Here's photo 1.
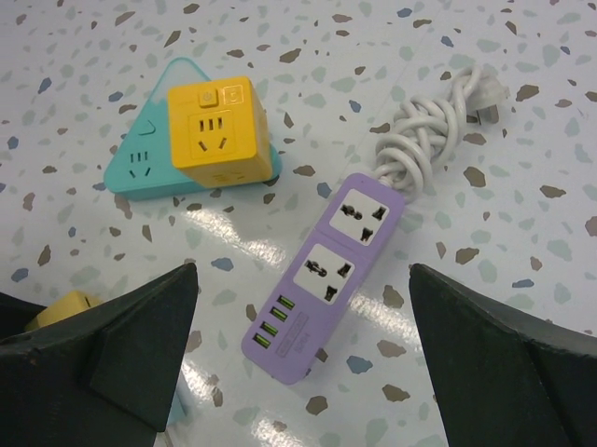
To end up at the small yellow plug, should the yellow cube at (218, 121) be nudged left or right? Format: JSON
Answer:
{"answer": "left"}
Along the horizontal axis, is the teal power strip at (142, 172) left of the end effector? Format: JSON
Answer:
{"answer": true}
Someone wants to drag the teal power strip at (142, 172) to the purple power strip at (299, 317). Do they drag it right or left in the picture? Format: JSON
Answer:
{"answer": "right"}
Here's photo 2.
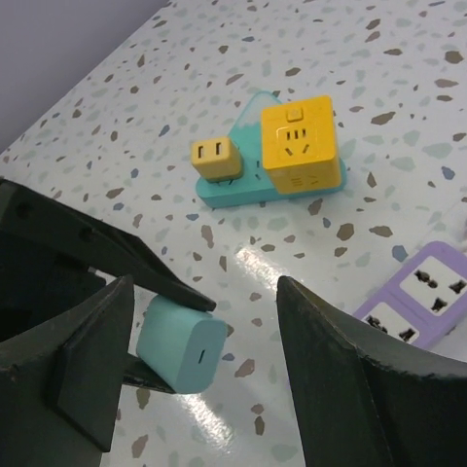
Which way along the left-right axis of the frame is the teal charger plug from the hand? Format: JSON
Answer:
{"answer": "left"}
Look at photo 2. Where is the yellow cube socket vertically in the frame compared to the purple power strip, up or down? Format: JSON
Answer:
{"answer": "up"}
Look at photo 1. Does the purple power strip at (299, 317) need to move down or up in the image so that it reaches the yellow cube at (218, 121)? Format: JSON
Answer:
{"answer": "up"}
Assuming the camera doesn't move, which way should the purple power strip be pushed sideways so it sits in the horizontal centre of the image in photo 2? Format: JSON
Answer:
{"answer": "left"}
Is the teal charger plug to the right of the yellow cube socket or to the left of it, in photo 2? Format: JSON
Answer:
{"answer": "left"}
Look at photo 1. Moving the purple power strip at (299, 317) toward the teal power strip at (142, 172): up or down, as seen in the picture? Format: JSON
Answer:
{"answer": "up"}
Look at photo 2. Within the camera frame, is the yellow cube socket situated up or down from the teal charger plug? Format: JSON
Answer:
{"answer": "up"}
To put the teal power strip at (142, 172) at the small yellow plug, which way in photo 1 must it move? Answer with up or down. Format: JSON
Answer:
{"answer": "down"}
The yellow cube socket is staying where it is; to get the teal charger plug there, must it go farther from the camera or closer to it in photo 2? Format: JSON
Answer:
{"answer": "farther"}
